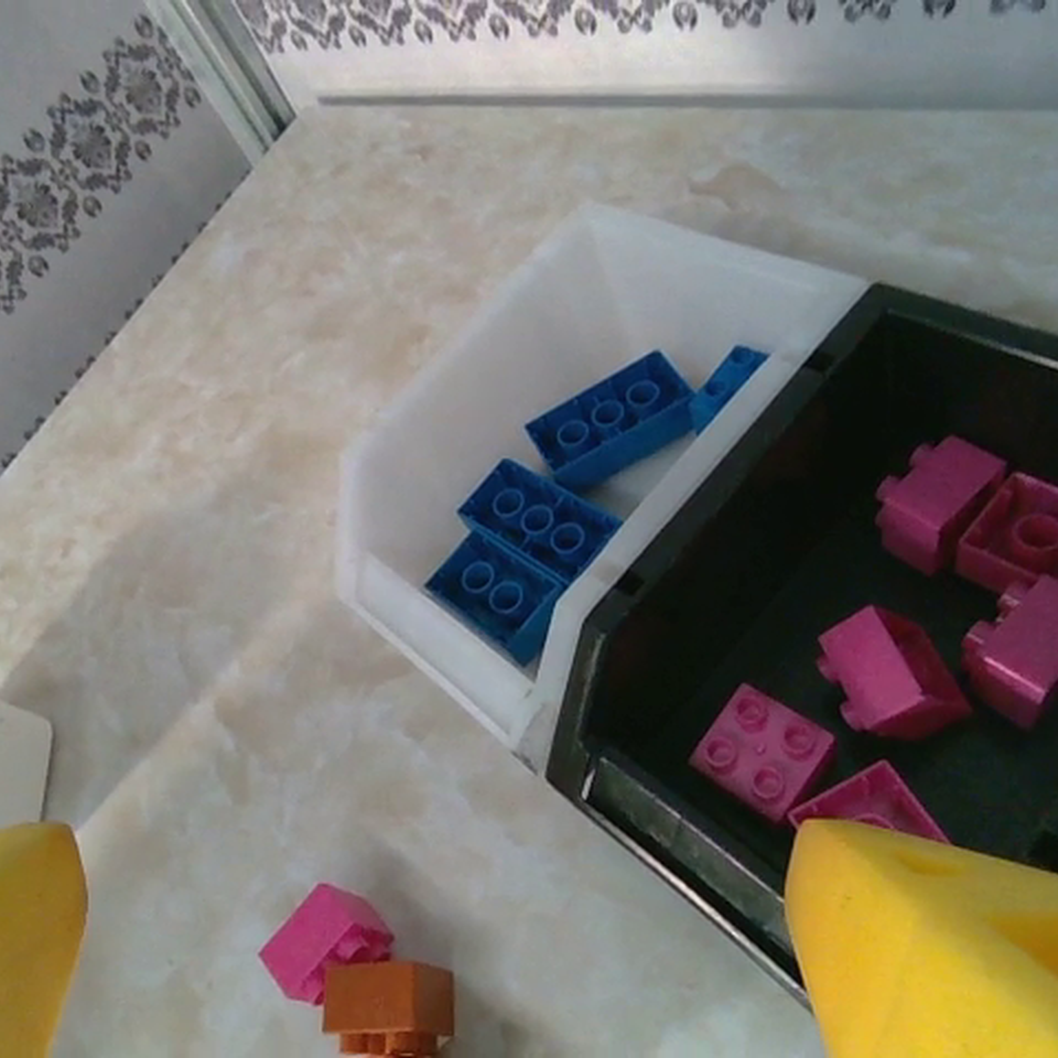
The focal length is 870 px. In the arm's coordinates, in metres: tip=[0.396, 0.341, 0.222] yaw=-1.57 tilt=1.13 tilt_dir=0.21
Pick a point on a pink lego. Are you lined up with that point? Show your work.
Pink lego: pixel (763, 750)
Going straight down, the gripper lands at: (732, 1051)
Gap right in the image ≈ 0.028 m
Gap up in the image ≈ 0.076 m
Image right, in the arm's axes = (cos(yaw), sin(yaw)) = (cos(-1.57), sin(-1.57)) = (0.001, -1.000)
Image up, in the arm's axes = (-sin(yaw), cos(yaw)) = (1.000, 0.001)
Move = gap right * image right + gap up * image up = 0.028 * (0.001, -1.000) + 0.076 * (1.000, 0.001) = (0.076, -0.028) m
New position = tip + move = (0.396, 0.341) + (0.076, -0.028) = (0.472, 0.313) m
Distance to move = sqrt(0.076^2 + (-0.028)^2) = 0.081 m
Lined up (within 0.02 m)? 0.081 >= 0.02, so no
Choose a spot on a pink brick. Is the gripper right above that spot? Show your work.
Pink brick: pixel (1021, 655)
Going straight down, the gripper lands at: (732, 1051)
Gap right in the image ≈ 0.101 m
Gap up in the image ≈ 0.086 m
Image right, in the arm's axes = (cos(yaw), sin(yaw)) = (cos(-1.57), sin(-1.57)) = (0.001, -1.000)
Image up, in the arm's axes = (-sin(yaw), cos(yaw)) = (1.000, 0.001)
Move = gap right * image right + gap up * image up = 0.101 * (0.001, -1.000) + 0.086 * (1.000, 0.001) = (0.086, -0.101) m
New position = tip + move = (0.396, 0.341) + (0.086, -0.101) = (0.482, 0.240) m
Distance to move = sqrt(0.086^2 + (-0.101)^2) = 0.133 m
Lined up (within 0.02 m)? 0.133 >= 0.02, so no
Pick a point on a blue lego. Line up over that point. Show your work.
Blue lego: pixel (631, 413)
Going straight down, the gripper lands at: (732, 1051)
Gap right in the image ≈ 0.009 m, ignoring height (the point only appears left of the landing spot because of the viewpoint)
Gap up in the image ≈ 0.223 m
Image right, in the arm's axes = (cos(yaw), sin(yaw)) = (cos(-1.57), sin(-1.57)) = (0.001, -1.000)
Image up, in the arm's axes = (-sin(yaw), cos(yaw)) = (1.000, 0.001)
Move = gap right * image right + gap up * image up = 0.009 * (0.001, -1.000) + 0.223 * (1.000, 0.001) = (0.223, -0.009) m
New position = tip + move = (0.396, 0.341) + (0.223, -0.009) = (0.619, 0.332) m
Distance to move = sqrt(0.223^2 + (-0.009)^2) = 0.223 m
Lined up to begin with (within 0.02 m)? 0.223 >= 0.02, so no
